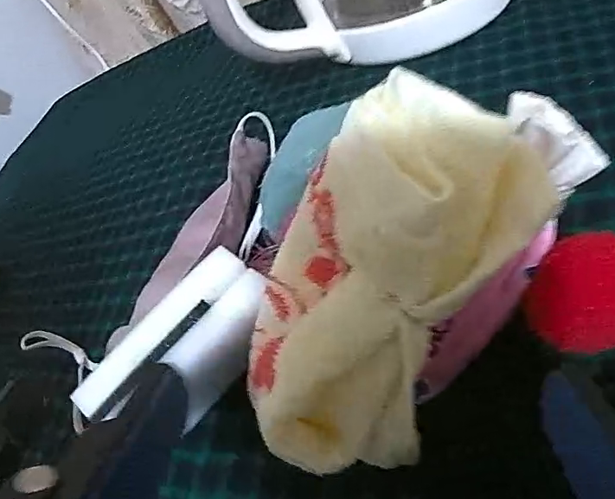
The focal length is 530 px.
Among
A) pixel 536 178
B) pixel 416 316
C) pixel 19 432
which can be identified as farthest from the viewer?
pixel 19 432

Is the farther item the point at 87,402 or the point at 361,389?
the point at 87,402

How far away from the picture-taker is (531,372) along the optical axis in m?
0.159

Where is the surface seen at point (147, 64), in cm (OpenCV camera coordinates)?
(-19.4, -21.5, 58.7)

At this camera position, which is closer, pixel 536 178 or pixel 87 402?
pixel 536 178

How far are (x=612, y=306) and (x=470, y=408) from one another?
0.059m

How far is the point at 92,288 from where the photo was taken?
1.072 feet

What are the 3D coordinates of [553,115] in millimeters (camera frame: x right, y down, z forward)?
(73, -40, 143)

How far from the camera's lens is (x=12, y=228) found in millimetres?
479

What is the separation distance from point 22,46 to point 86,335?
631mm

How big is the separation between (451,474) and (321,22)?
271mm

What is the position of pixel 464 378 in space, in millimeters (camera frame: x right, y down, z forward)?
(52, 44, 170)

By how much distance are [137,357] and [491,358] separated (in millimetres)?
124

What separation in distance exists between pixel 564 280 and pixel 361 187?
65 mm

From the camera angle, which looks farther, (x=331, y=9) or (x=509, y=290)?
(x=331, y=9)

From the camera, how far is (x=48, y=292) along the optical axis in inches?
14.03

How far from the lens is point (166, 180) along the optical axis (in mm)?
369

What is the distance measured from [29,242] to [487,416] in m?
0.415

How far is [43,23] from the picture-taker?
0.730m

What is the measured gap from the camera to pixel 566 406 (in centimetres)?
9.3

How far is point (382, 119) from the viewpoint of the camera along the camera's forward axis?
0.417ft

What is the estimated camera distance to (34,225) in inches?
17.80

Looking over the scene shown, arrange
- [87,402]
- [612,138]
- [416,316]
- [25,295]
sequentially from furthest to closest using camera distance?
[25,295]
[612,138]
[87,402]
[416,316]
